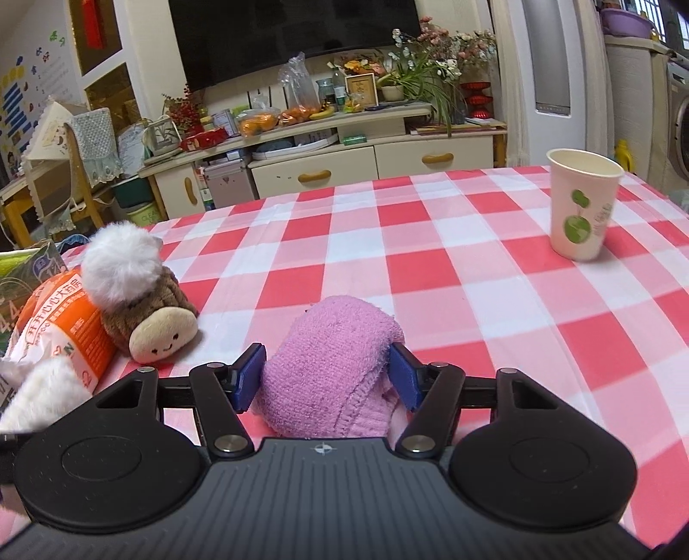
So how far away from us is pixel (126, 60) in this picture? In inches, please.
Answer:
about 48.2 in
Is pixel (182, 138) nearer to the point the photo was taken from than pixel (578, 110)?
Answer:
no
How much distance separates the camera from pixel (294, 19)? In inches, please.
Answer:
about 43.1 in
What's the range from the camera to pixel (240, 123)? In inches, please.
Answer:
about 46.9 in
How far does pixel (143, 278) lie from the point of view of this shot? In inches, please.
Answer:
about 7.6 in
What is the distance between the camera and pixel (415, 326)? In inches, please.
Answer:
about 7.8 in
